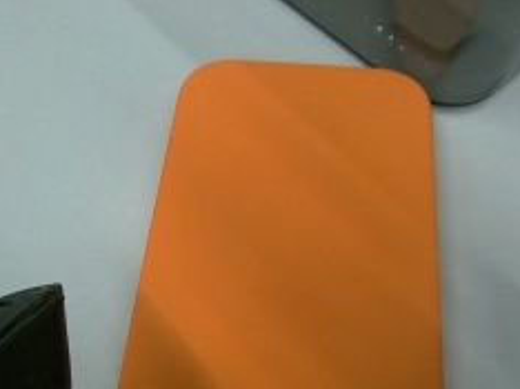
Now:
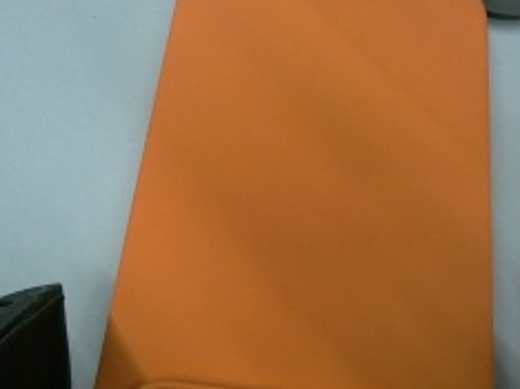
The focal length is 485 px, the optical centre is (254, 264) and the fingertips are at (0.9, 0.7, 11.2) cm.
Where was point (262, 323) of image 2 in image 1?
[251, 361]
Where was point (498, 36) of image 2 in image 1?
[445, 120]
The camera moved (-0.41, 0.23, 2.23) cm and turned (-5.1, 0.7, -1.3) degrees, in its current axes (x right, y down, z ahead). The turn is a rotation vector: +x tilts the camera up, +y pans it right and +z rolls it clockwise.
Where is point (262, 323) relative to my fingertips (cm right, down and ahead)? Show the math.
Match in image 1: (251, 361)
Lens distortion: small
With the camera's turn undone = (251, 361) rotated by (5.1, -0.7, 1.3) degrees = (243, 317)
Disparity in x = 243 - 262 = -19 px
Pixels from centre = 243 - 254 = -11 px
Depth = (focal length × move right - pixels from centre × move ahead) / disparity = (485 × (-0.41) - (-11) × 2.23) / (-19) = (-198.85 - (-24.53)) / (-19) = -174.32 / (-19) = 9.2 cm
Right of the camera = (x - centre x) × depth / focal length = (262 - 254) × 9.2 / 485 = 0.2 cm
Down from the camera = (y - centre y) × depth / focal length = (323 - 264) × 9.2 / 485 = 1.1 cm
From the fingertips = (right, down, depth) - fingertips = (0.2, 1.1, 9.2) - (0.9, 0.7, 11.2) = (-0.7, 0.4, -2.0) cm
Would closing now pinch that exact spot? yes
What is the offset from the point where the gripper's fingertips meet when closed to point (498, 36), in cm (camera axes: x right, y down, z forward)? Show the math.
Match in image 1: (445, 120)
Lens distortion: small
With the camera's turn undone = (445, 120) rotated by (5.1, -0.7, 1.3) degrees = (448, 77)
Disparity in x = 448 - 498 = -50 px
Pixels from centre = 448 - 254 = 194 px
Depth = (focal length × move right - pixels from centre × move ahead) / disparity = (485 × (-0.41) - 194 × 2.23) / (-50) = (-198.85 - 432.62) / (-50) = -631.47 / (-50) = 12.6 cm
Right of the camera = (x - centre x) × depth / focal length = (498 - 254) × 12.6 / 485 = 6.3 cm
Down from the camera = (y - centre y) × depth / focal length = (36 - 264) × 12.6 / 485 = -5.9 cm
From the fingertips = (right, down, depth) - fingertips = (6.3, -5.9, 12.6) - (0.9, 0.7, 11.2) = (5.4, -6.6, 1.4) cm
Would closing now pinch that exact spot? no
